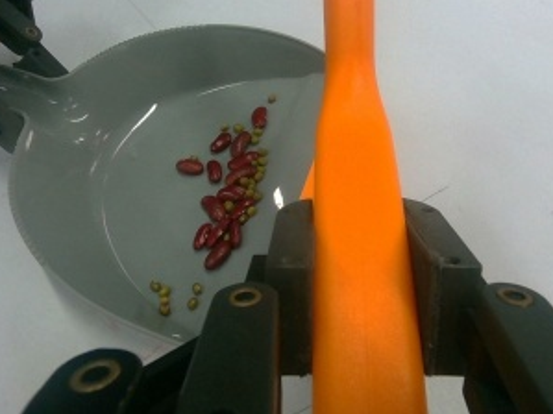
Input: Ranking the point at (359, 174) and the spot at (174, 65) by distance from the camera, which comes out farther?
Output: the spot at (174, 65)
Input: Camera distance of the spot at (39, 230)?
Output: 7.7 in
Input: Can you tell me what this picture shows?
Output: A black gripper holds an orange handle next to a grey pan-like container with red and small green beans in it.
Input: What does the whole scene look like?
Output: A shallow grey container with a handle sits on a white surface, with dark red beans and small green ones scattered inside it. In the foreground, black gripper jaws hold a bright orange handle upright in the view. Part of another black mechanical device is at the upper left, by the container's handle.
